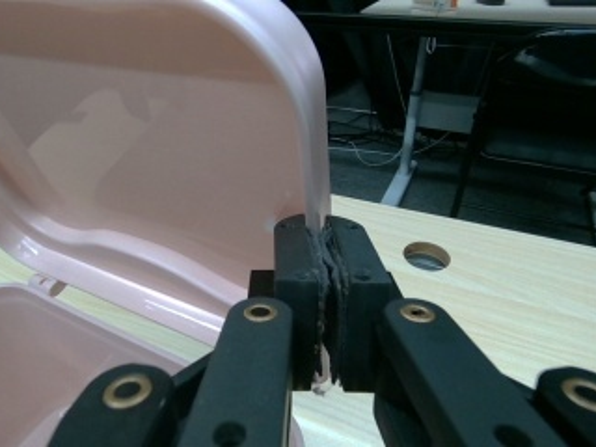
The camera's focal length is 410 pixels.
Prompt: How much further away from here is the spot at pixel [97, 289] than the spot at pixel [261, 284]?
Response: 143 millimeters

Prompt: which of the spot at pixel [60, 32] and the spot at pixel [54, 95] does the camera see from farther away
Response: the spot at pixel [54, 95]

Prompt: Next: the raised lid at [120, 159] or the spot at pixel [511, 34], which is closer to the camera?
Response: the raised lid at [120, 159]

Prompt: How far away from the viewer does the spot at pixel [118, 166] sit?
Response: 184 millimeters

